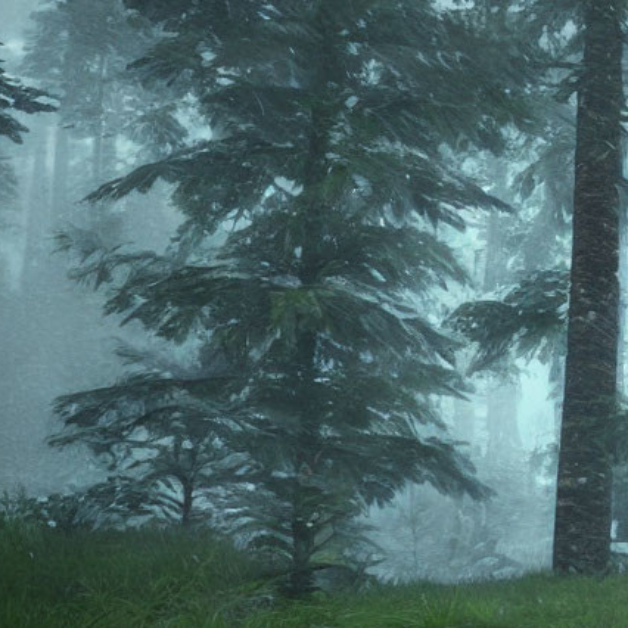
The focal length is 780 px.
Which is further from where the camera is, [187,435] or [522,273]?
[522,273]

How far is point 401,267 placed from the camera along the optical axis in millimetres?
9715

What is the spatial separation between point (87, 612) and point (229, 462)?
8.11 metres

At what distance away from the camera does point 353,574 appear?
7949 mm

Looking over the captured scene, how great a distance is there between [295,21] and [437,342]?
436 cm

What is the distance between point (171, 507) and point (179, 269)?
3015 millimetres

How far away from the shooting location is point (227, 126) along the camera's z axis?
10.7 meters

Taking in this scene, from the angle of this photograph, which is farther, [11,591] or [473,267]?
[473,267]

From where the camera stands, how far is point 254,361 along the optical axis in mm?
9716

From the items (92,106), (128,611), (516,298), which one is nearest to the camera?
(128,611)

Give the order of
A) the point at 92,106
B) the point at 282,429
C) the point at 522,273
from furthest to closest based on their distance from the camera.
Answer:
1. the point at 92,106
2. the point at 522,273
3. the point at 282,429

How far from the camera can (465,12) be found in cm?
1035

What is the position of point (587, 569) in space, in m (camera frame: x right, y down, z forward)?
(3.17, 2.96, 8.74)

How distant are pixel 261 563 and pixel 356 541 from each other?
2.91 meters

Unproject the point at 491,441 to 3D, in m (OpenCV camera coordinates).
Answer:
(6.89, 4.95, 29.77)

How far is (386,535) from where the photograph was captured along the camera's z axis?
67.7ft

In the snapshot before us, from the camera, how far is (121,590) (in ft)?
20.8

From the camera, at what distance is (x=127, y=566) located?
695cm

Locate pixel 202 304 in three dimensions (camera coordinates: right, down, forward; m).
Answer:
(-1.21, -0.09, 8.67)

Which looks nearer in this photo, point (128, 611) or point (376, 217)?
point (128, 611)

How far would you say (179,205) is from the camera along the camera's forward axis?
10404mm

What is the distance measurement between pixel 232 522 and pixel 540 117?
7096mm

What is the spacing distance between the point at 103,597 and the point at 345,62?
7269 millimetres
